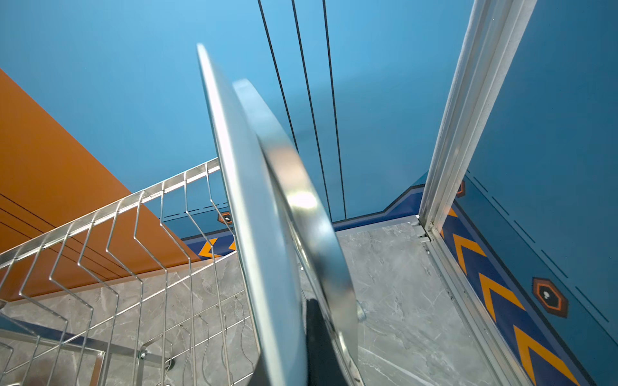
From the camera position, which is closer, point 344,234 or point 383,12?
point 383,12

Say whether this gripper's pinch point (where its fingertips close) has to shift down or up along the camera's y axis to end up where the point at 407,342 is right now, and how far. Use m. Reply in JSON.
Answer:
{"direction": "down", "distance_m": 0.191}

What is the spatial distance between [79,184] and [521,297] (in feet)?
2.448

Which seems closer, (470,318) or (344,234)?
(470,318)

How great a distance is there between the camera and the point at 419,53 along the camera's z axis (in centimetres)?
29.6

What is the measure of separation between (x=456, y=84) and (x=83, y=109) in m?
0.534

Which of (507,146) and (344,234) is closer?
(507,146)

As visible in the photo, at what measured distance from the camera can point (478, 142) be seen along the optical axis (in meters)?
0.347

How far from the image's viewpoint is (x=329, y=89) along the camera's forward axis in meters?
0.316

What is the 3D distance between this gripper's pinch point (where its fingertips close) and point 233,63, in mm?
290

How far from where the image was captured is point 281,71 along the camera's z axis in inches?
11.57

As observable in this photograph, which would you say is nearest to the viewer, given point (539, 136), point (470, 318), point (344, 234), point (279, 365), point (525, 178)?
point (279, 365)

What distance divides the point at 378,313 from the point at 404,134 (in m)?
0.308

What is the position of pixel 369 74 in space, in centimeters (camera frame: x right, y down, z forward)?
(9.6, -15.2, 30.7)

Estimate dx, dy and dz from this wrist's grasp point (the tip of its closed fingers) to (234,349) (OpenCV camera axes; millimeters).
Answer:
(-129, 234, 317)

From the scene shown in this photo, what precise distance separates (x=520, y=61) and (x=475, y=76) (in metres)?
0.043

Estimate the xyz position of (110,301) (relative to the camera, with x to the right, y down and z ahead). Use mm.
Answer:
(-473, 260, 534)

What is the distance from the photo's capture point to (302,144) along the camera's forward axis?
375 millimetres

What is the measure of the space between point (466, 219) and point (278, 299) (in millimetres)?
482

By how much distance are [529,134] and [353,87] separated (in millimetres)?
224

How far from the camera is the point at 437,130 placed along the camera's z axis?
38.4cm

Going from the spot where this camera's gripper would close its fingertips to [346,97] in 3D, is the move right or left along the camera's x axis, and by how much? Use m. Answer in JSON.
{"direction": "right", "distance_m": 0.066}

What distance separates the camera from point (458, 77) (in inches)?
12.37

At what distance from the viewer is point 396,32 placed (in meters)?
0.276

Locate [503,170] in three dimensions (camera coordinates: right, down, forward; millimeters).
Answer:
(292, -25, 313)

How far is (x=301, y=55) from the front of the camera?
0.283m

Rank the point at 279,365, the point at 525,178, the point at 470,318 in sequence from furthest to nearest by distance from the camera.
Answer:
the point at 470,318 > the point at 525,178 > the point at 279,365
